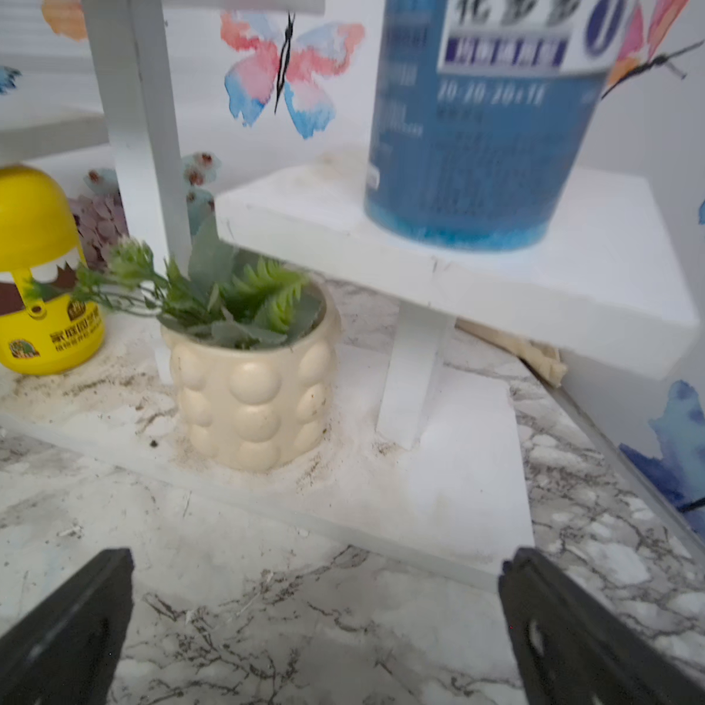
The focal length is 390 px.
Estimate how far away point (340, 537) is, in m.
0.22
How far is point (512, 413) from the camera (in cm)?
28.1
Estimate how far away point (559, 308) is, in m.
0.12
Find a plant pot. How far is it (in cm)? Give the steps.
Position in the image: (255, 403)
Opposite edges: (179, 412), (335, 357)
Span in pixels = sqrt((335 - 179)^2 + (412 - 357)^2) = 165 px
Actual span ≈ 8.8 cm
Distance from the camera = focal length * actual span / span in pixels = 390 * 8.8 / 165 = 20.8 cm
